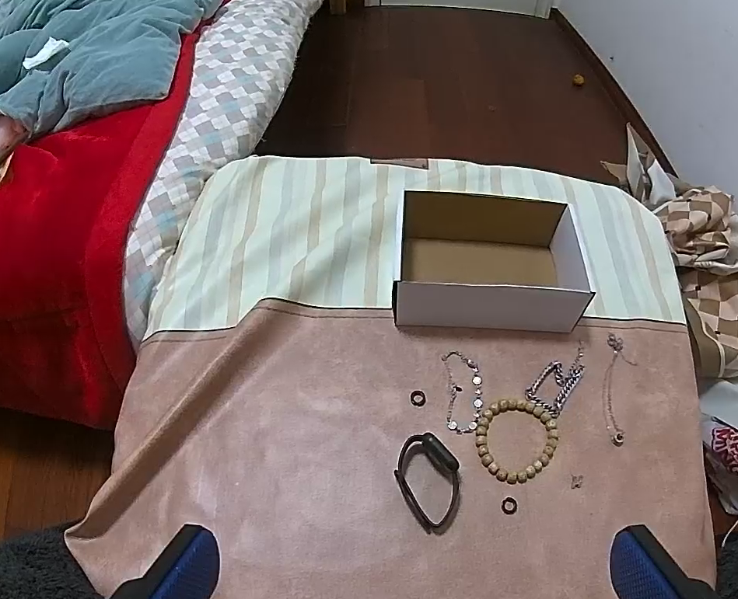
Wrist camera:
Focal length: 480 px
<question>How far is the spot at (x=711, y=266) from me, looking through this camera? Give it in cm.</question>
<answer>It's roughly 76.5 centimeters from the lens.</answer>
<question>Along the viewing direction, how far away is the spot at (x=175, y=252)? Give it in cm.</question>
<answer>Approximately 53.0 centimeters.</answer>
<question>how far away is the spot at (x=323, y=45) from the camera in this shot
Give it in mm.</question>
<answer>Roughly 1825 millimeters from the viewpoint.</answer>
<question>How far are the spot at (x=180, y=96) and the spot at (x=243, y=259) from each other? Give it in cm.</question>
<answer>Best guess: 38.4 centimeters.</answer>
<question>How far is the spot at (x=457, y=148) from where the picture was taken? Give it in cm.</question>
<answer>Looks like 136.0 centimeters.</answer>
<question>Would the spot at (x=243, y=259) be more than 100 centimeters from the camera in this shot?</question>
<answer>No</answer>
